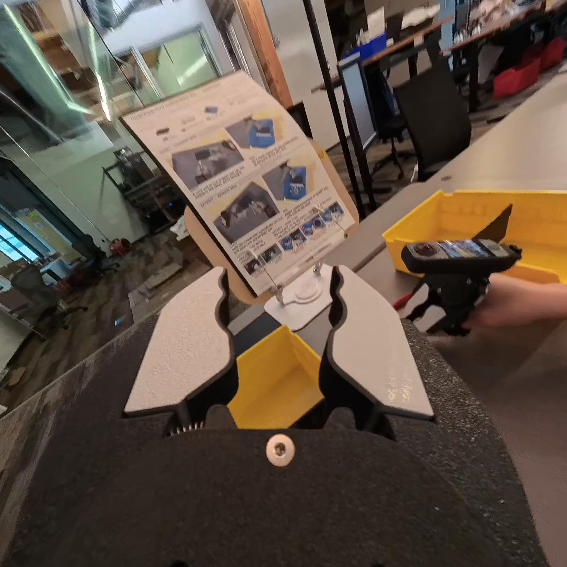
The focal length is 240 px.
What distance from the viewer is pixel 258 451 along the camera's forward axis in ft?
0.161

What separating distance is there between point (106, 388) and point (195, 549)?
0.045 m

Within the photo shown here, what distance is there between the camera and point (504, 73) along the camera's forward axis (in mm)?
3172

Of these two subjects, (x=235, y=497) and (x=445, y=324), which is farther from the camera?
(x=445, y=324)

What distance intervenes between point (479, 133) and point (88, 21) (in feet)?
12.794

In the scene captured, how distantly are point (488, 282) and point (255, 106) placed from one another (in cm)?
52.3

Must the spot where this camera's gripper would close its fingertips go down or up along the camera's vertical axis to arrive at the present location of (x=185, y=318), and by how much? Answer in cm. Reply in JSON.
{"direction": "down", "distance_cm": 2.1}

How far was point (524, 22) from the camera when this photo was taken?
2.870 meters

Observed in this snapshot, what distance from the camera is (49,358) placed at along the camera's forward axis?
2956mm

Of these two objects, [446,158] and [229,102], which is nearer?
[229,102]

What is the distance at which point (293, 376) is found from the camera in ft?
1.520

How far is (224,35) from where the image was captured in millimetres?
3713

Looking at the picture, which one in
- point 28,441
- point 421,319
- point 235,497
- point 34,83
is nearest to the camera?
point 235,497

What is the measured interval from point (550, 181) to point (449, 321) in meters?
0.685

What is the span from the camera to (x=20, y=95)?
374.5cm

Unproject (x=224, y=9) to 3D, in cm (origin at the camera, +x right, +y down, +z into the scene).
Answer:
(-78.6, -365.6, 317.5)

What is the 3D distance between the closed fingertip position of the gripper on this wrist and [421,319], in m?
0.310

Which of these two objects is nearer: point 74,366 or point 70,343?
point 74,366

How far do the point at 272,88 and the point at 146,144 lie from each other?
114.14 inches

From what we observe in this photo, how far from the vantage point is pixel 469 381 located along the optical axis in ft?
1.133

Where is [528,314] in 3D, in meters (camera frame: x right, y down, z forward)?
(0.301, 0.039, 0.292)

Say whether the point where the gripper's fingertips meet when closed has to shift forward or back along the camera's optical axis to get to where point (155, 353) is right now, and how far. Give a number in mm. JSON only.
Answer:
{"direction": "back", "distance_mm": 70}

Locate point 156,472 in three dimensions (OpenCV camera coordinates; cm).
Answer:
(-2.4, 3.6, 4.6)

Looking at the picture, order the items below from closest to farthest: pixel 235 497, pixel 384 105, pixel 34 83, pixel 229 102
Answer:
pixel 235 497 < pixel 229 102 < pixel 384 105 < pixel 34 83

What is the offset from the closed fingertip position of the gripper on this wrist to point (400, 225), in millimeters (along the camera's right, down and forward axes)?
(271, -126, 404)

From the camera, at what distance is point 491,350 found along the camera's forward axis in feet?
1.194

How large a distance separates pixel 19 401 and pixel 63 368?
0.445 m
